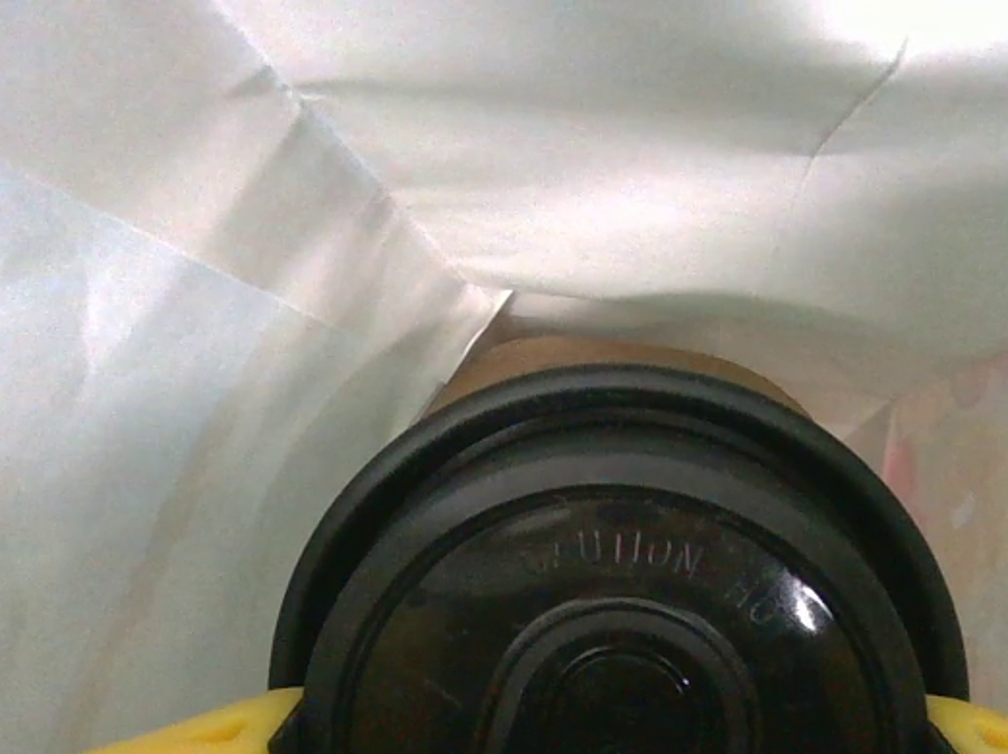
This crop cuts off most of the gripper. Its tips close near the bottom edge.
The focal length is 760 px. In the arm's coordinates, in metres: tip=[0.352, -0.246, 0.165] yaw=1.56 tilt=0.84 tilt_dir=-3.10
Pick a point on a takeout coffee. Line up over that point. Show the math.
Takeout coffee: at (618, 582)
Where the gripper would land: (607, 739)
Offset right in the image ≈ 0.002 m
Offset up in the image ≈ 0.017 m
Image right, in the arm's axes = (cos(yaw), sin(yaw)) = (cos(1.56), sin(1.56)) = (0.011, 1.000)
Image up, in the arm's axes = (-sin(yaw), cos(yaw)) = (-1.000, 0.011)
Move = offset right × image right + offset up × image up = 0.002 × (0.011, 1.000) + 0.017 × (-1.000, 0.011) = (-0.017, 0.002) m
New position = tip + move = (0.352, -0.246) + (-0.017, 0.002) = (0.335, -0.244) m
Distance to move = √((-0.017)² + 0.002²) = 0.017 m
Lined up before the move (within 0.02 m)? 0.017 < 0.02, so yes
